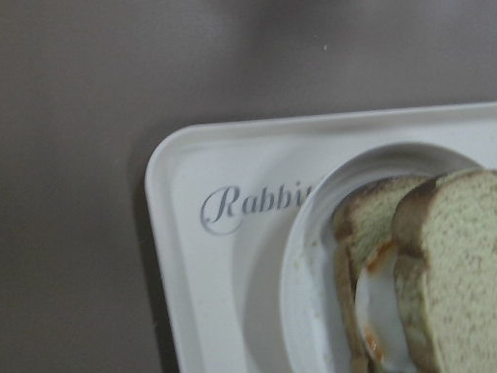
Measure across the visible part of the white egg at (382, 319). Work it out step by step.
Actual size ≈ 6.6 cm
Endpoints: (372, 255), (391, 372)
Apparent size = √((391 − 372)² + (372 − 255)²) = 119 px
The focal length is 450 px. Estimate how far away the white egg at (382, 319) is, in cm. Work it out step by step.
Depth = focal length × actual size ÷ apparent size = 450 × 6.6 ÷ 119 = 25.0 cm
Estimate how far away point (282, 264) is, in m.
0.257
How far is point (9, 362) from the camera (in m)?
0.210
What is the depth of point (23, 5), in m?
0.247
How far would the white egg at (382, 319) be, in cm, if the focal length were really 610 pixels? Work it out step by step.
Depth = focal length × actual size ÷ apparent size = 610 × 6.6 ÷ 119 = 33.8 cm
